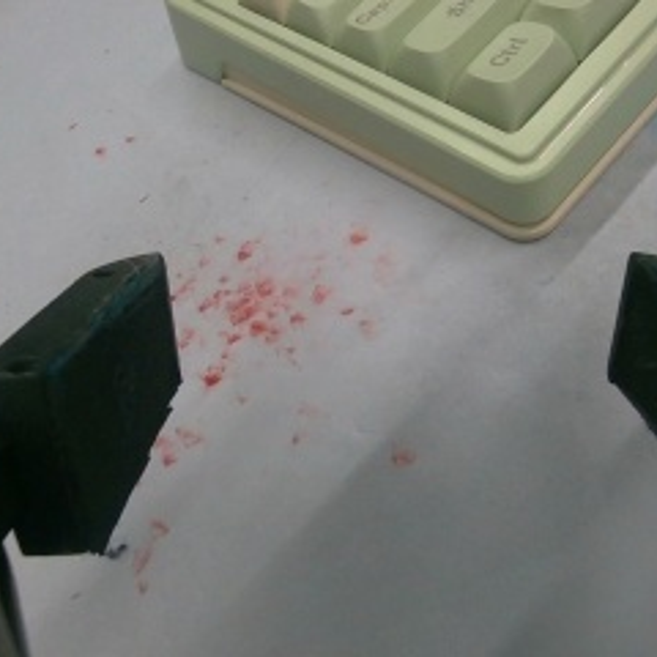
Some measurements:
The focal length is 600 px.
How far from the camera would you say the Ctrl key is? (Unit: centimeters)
12.1
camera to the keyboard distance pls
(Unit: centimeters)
12.3
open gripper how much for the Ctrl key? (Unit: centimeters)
2.3
